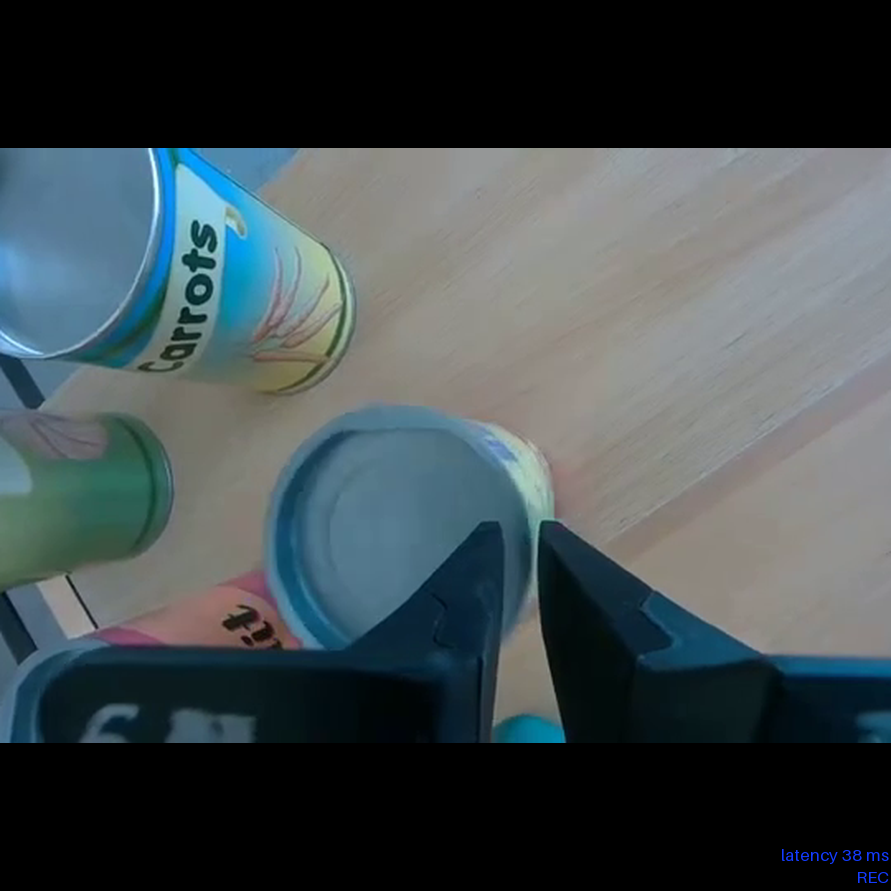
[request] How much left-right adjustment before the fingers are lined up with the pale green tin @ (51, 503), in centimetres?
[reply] 15.7 to the left
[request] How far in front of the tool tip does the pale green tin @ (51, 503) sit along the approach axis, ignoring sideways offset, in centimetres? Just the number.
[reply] 7.2
